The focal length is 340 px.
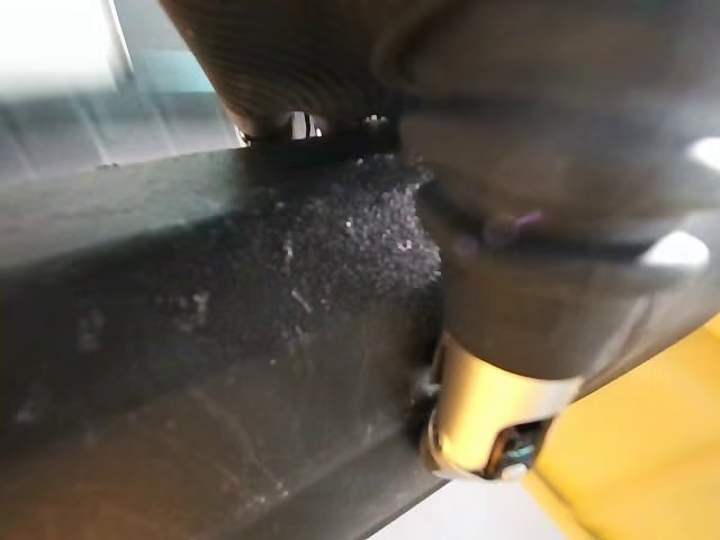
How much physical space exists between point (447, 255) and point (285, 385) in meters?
0.04

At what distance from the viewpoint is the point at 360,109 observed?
0.257 feet

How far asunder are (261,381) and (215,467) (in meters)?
0.02

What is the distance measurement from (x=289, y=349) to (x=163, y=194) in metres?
0.04

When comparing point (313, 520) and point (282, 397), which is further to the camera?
point (313, 520)

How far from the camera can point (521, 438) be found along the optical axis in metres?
0.07

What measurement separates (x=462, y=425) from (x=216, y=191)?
0.07 meters

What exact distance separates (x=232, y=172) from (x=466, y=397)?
0.220 feet

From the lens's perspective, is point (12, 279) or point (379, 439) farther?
point (379, 439)

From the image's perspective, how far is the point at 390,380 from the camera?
75 mm

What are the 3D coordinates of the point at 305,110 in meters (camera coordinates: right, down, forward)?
(-0.015, -0.040, 0.081)

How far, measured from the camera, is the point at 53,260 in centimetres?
5.2

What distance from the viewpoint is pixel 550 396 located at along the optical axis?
61 mm

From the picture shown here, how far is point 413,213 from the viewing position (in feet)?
0.24

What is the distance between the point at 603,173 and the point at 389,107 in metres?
0.05

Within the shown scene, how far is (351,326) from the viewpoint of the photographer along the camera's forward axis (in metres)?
0.06

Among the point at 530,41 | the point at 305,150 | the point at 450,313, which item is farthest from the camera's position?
the point at 305,150

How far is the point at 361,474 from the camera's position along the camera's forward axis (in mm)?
88

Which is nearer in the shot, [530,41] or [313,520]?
[530,41]

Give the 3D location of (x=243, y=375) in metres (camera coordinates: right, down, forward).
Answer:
(-0.022, 0.017, 0.060)

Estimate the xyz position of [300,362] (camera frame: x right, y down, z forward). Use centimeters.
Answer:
(-1.3, 1.6, 6.3)

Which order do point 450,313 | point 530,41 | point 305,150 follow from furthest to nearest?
point 305,150
point 450,313
point 530,41

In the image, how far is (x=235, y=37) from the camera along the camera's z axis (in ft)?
0.20
